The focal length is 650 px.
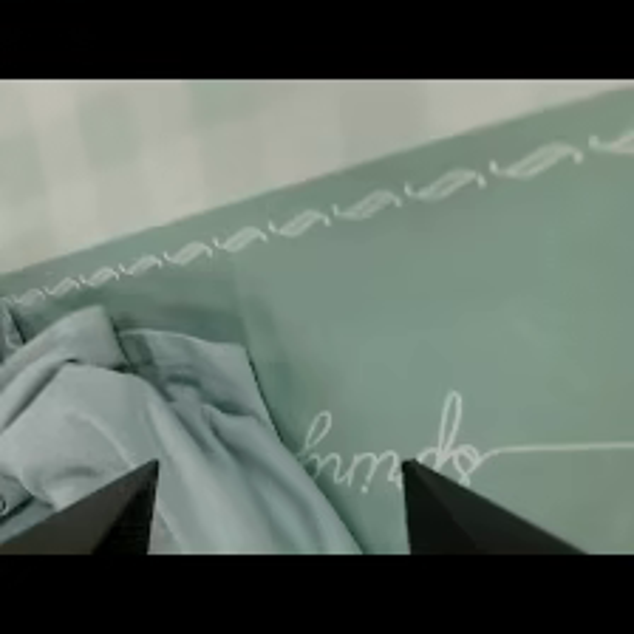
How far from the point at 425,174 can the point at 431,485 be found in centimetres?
15.1

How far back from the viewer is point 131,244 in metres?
0.37

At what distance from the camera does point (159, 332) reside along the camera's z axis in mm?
374

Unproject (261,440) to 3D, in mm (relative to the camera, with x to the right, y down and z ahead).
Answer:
(-7, 47, 344)

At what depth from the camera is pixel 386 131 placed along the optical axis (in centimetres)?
27.9

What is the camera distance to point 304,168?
0.996 feet

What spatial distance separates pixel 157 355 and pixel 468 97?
0.21 metres

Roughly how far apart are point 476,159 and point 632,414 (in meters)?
0.12

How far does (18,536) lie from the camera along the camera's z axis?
141 millimetres

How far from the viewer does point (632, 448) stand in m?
0.25

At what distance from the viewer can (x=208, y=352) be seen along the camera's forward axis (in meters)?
0.36

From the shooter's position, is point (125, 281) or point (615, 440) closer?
point (615, 440)

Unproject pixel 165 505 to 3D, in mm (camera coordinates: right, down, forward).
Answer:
(-62, 86, 365)

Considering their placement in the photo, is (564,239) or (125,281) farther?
(125,281)

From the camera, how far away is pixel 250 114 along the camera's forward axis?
312 millimetres

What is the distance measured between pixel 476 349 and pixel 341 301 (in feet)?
0.22

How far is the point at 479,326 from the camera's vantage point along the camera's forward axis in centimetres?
27.4

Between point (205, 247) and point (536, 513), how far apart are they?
20.5 centimetres

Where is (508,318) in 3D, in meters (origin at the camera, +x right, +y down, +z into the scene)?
(0.096, -0.014, 0.266)

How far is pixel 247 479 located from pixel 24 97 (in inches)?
10.35
